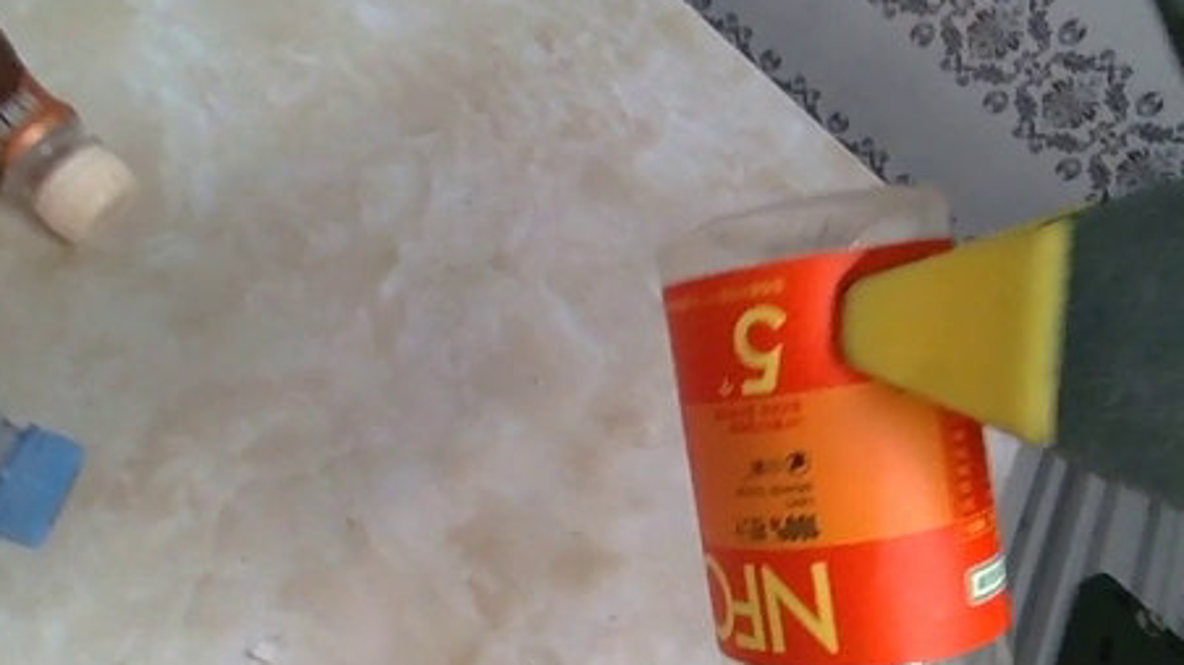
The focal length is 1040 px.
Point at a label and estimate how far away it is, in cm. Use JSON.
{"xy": [847, 503], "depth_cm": 18.4}
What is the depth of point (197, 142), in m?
0.396
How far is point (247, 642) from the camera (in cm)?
31.7
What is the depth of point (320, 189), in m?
0.411
